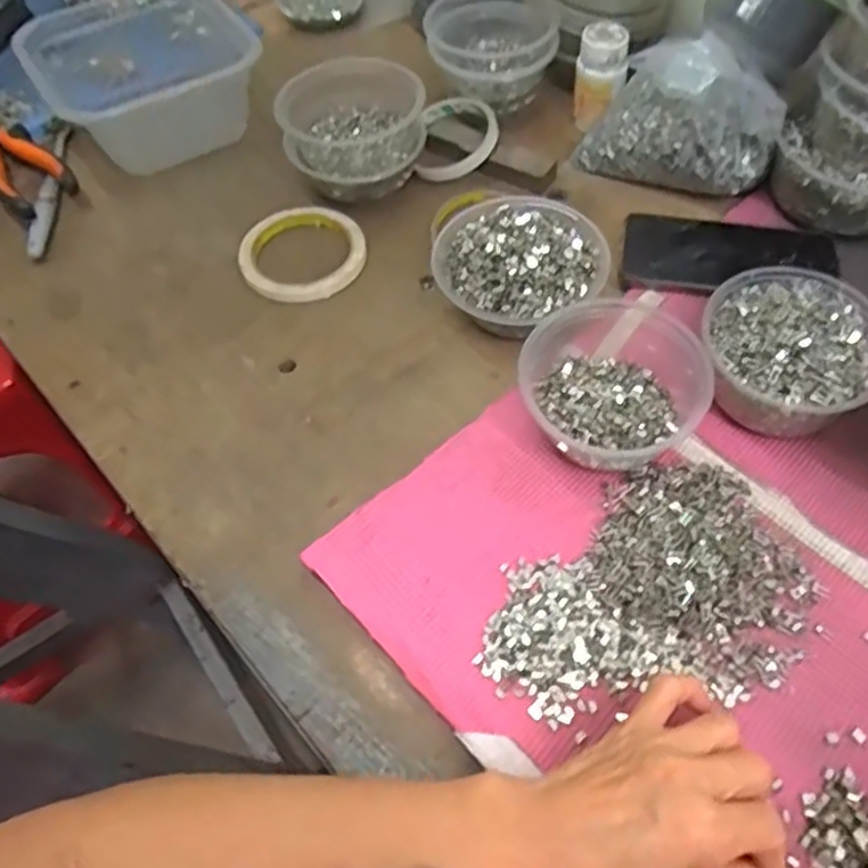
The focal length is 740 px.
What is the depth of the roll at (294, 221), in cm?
59.1
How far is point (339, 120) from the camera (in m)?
0.57
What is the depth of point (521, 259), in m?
0.51
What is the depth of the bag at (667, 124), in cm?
59.3
